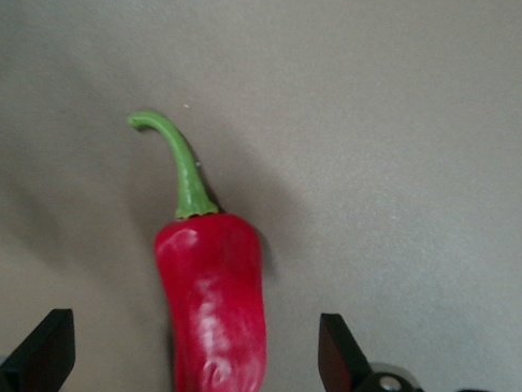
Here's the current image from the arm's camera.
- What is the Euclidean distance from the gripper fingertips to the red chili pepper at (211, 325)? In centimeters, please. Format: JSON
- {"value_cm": 1.1}
